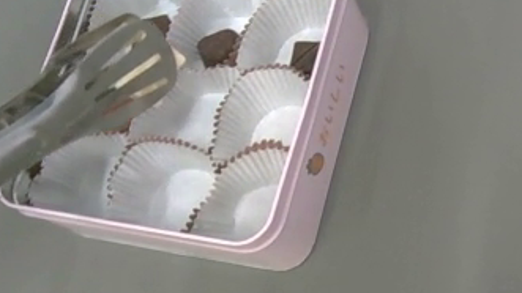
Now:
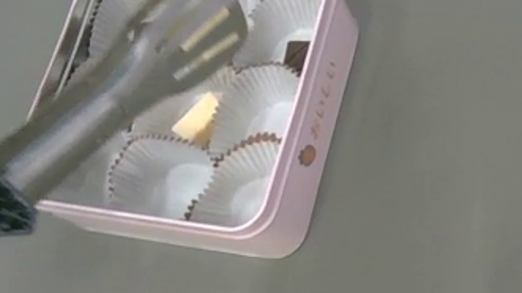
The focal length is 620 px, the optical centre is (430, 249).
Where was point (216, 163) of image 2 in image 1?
[219, 169]
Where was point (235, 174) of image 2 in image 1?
[239, 181]
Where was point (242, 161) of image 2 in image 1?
[246, 168]
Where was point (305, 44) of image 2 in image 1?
[313, 46]
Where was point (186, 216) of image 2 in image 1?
[188, 226]
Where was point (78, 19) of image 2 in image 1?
[74, 14]
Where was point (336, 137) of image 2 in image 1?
[345, 144]
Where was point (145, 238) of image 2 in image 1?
[145, 247]
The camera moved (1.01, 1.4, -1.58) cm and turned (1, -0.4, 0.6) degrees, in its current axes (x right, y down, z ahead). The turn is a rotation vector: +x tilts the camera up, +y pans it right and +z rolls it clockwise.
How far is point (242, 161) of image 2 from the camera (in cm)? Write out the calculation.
Match in image 1: (246, 168)
Lens distortion: small
Without the rotation = (246, 168) rotated by (-1, 0.4, -0.6) degrees = (250, 181)
Shift in y = 181 - 161 = 20 px
Pixels from centre = 181 - 249 = -68 px
Depth = (focal length * move down - pixels from centre * move ahead) / shift = (620 * 1.4 - (-68) * (-1.58)) / 20 = (868 - 107.44) / 20 = 760.56 / 20 = 38.0 cm
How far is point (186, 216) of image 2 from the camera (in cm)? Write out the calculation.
Match in image 1: (188, 226)
Lens distortion: small
Without the rotation = (188, 226) rotated by (-1, 0.4, -0.6) degrees = (193, 239)
Shift in y = 239 - 216 = 23 px
Pixels from centre = 239 - 249 = -10 px
Depth = (focal length * move down - pixels from centre * move ahead) / shift = (620 * 1.4 - (-10) * (-1.58)) / 23 = (868 - 15.8) / 23 = 852.2 / 23 = 37.1 cm
